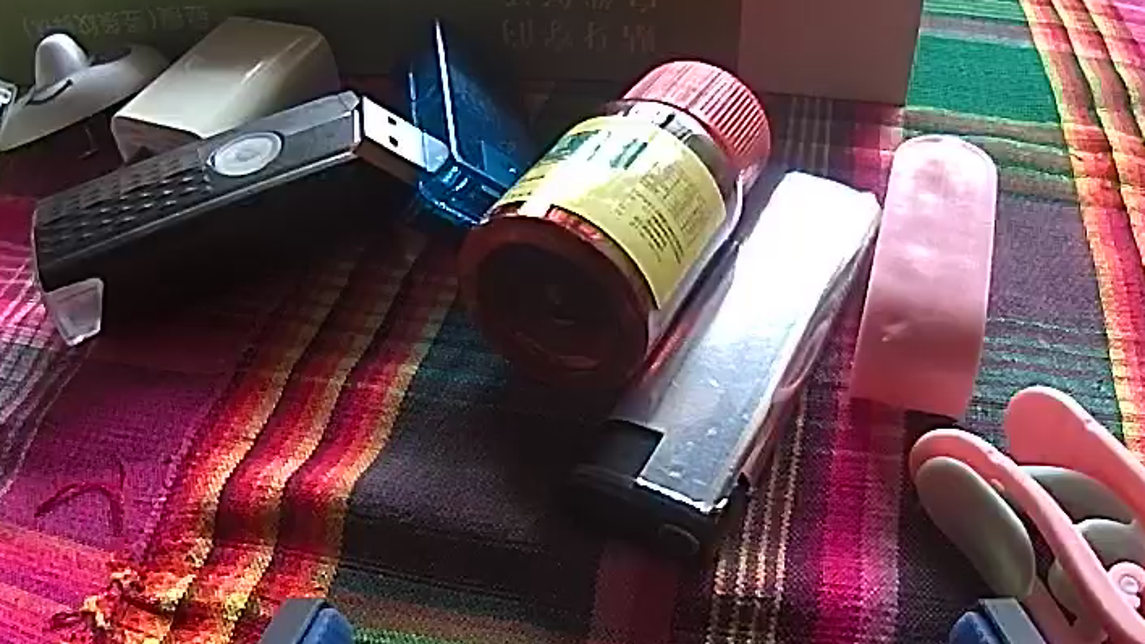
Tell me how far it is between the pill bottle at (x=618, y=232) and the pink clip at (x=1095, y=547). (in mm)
about 76mm
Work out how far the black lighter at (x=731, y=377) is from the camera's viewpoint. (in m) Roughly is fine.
about 0.14m
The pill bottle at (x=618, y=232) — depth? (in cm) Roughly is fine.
about 13cm
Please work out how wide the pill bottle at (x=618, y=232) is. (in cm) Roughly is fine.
about 3cm
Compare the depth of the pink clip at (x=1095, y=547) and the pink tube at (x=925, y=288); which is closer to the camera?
the pink clip
